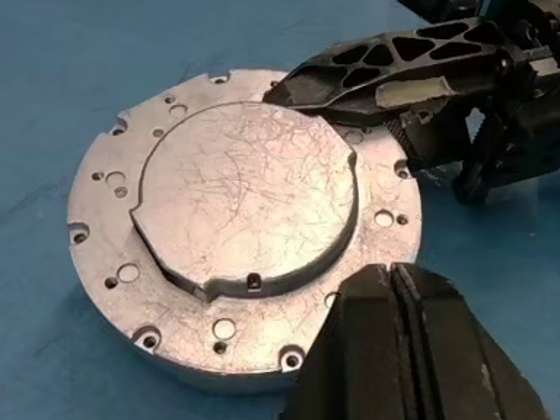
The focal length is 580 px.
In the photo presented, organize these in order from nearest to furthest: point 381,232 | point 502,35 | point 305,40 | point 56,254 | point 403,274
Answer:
point 403,274 → point 381,232 → point 502,35 → point 56,254 → point 305,40

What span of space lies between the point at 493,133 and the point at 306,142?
2.61 inches

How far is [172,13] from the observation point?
0.338 m

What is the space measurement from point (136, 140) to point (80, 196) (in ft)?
0.074

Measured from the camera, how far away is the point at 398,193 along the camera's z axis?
15.5cm

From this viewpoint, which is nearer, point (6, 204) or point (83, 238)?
point (83, 238)

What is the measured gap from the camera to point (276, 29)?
1.089 feet

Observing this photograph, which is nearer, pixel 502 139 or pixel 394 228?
pixel 394 228

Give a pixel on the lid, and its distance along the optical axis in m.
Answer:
(245, 188), 0.151 m

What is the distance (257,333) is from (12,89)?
0.193m

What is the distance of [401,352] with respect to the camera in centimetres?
7.2

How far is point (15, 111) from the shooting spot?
258 mm

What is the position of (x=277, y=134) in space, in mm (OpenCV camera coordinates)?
(0, -20, 160)

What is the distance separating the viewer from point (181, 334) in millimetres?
138

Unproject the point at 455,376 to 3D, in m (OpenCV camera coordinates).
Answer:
(0.020, 0.019, 0.064)

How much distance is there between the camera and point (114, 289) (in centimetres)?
14.6

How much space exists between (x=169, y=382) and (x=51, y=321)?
0.042 meters

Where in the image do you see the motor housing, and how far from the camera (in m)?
(174, 349), 0.136 m

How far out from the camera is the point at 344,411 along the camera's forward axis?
61mm
